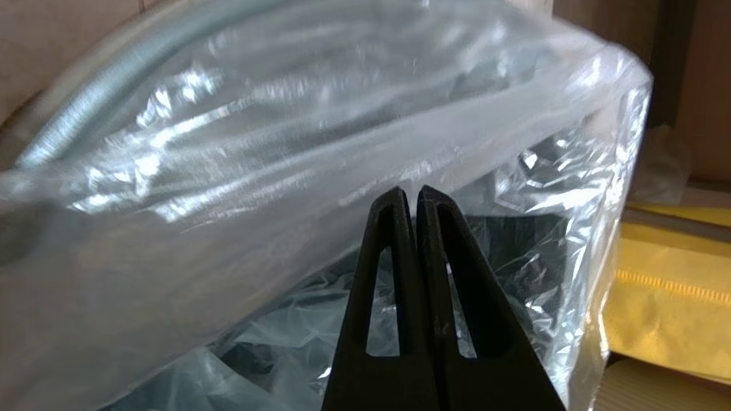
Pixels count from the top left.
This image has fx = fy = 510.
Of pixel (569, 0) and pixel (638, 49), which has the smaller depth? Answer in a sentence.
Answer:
Pixel (569, 0) sits closer.
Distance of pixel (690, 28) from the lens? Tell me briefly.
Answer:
Around 0.760 m.
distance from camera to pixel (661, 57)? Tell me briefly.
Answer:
Close to 0.798 m.
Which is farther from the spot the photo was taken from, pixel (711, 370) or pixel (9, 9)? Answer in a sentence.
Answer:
It's pixel (711, 370).
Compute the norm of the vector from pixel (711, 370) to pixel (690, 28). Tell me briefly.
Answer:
~0.494 m
